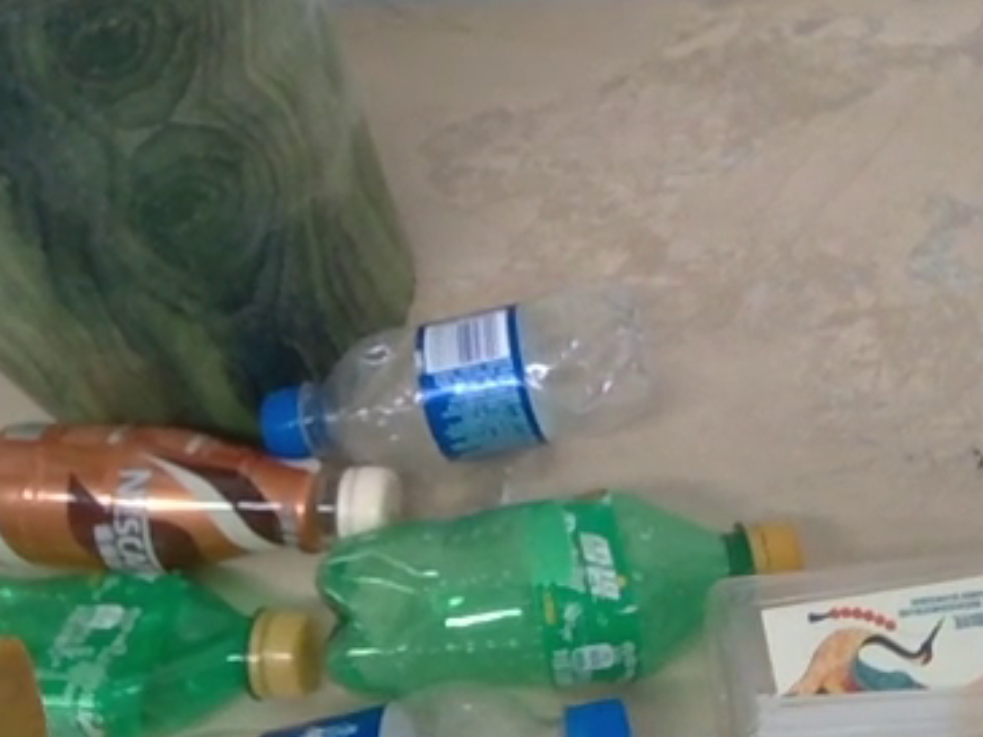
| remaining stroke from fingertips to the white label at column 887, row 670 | 14.5 centimetres |
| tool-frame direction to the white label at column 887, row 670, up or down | down |
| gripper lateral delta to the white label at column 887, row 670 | 8.7 centimetres to the right |
